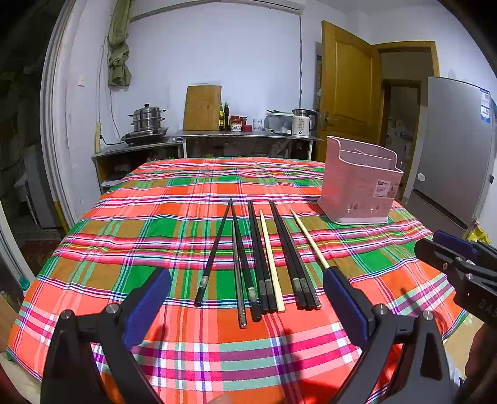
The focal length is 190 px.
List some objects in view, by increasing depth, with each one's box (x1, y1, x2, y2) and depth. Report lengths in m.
- wooden chopstick: [232, 221, 247, 328], 0.153 m
- black chopstick: [231, 204, 262, 322], 0.161 m
- black chopstick: [286, 227, 321, 309], 0.165 m
- wooden chopstick: [259, 210, 285, 312], 0.166 m
- black chopstick: [270, 200, 308, 309], 0.170 m
- wooden chopstick: [269, 200, 316, 309], 0.174 m
- black chopstick: [194, 198, 232, 307], 0.194 m
- black chopstick: [248, 200, 276, 314], 0.256 m
- pink plastic basket: [318, 136, 403, 224], 0.268 m
- plaid tablecloth: [9, 158, 465, 404], 0.304 m
- electric kettle: [292, 108, 318, 136], 1.333 m
- wooden door: [317, 21, 381, 162], 1.384 m
- wooden cutting board: [183, 85, 221, 131], 1.451 m

